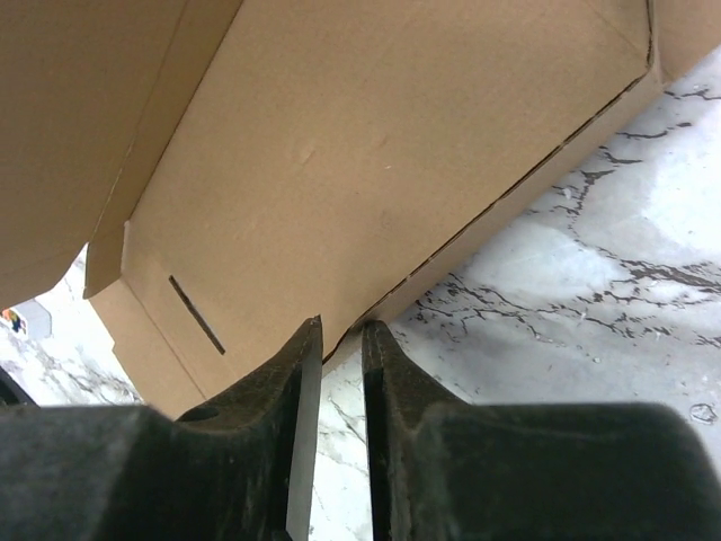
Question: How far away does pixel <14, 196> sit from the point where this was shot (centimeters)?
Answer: 15.2

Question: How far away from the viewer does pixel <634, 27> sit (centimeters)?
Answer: 10.7

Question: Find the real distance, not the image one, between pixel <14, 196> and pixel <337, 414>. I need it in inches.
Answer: 5.8

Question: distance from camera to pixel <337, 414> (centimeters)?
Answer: 19.5

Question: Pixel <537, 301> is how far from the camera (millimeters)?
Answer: 140

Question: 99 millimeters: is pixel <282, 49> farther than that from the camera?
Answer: yes

